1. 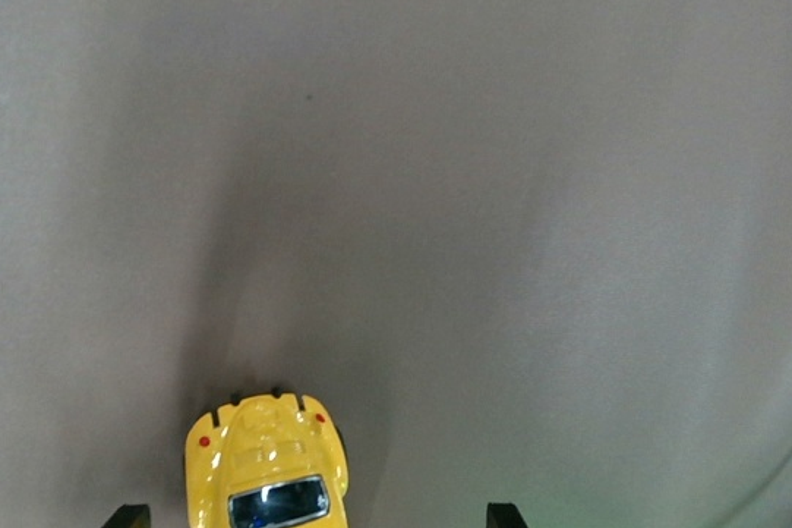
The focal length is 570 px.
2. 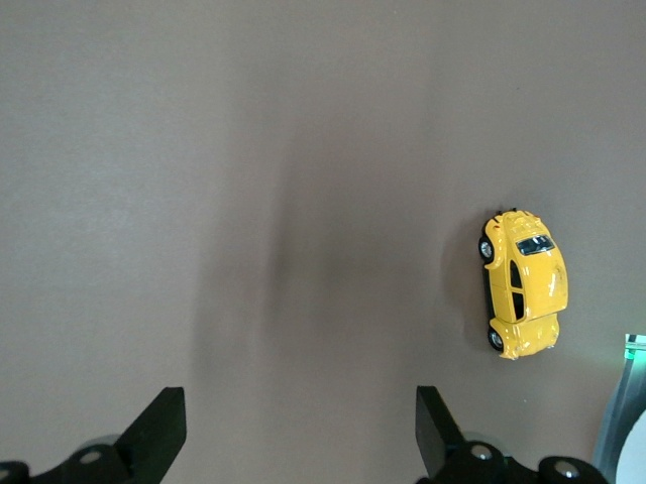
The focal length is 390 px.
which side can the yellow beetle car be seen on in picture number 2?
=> right
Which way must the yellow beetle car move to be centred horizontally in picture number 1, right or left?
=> right
